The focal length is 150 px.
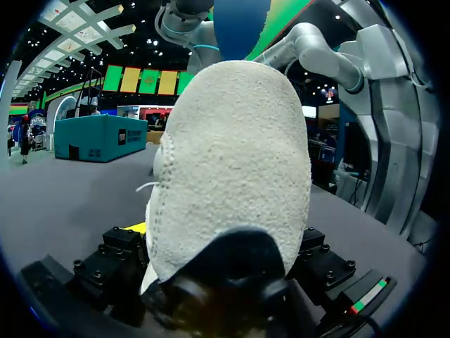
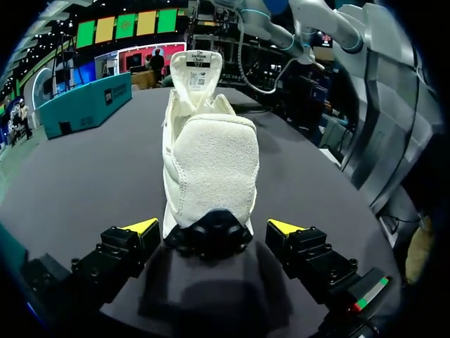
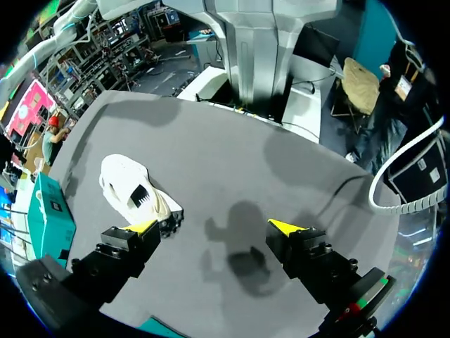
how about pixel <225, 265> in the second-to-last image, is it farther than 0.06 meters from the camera yes
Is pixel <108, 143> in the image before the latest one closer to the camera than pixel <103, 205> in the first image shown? no
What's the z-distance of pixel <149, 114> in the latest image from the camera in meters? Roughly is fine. 0.5
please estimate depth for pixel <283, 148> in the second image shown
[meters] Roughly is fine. 0.3
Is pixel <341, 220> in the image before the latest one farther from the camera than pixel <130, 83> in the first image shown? no
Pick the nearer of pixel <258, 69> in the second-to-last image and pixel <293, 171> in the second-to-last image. pixel <293, 171> in the second-to-last image
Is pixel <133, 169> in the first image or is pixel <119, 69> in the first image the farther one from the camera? pixel <119, 69> in the first image
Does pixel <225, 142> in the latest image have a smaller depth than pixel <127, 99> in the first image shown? yes
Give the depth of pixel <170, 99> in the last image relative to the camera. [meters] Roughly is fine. 0.5
